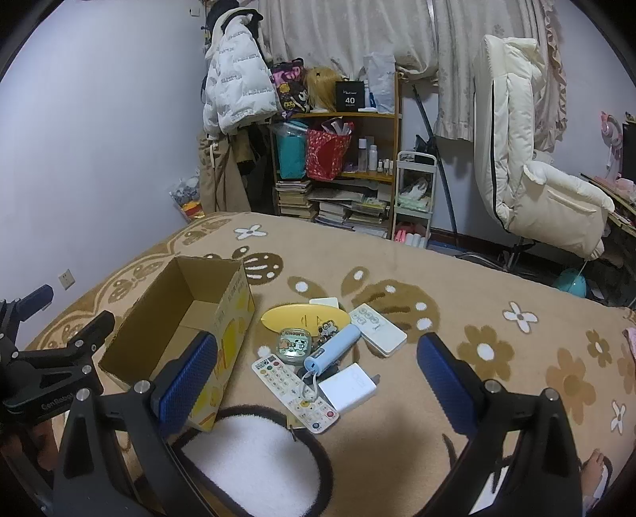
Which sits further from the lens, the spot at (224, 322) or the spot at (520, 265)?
The spot at (520, 265).

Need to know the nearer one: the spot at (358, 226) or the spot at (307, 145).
The spot at (307, 145).

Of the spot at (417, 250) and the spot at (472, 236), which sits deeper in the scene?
The spot at (472, 236).

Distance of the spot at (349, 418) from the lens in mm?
~272 mm.

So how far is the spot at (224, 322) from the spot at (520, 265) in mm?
~1333 mm.

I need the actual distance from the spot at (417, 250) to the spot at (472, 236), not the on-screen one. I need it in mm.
~1022 mm.

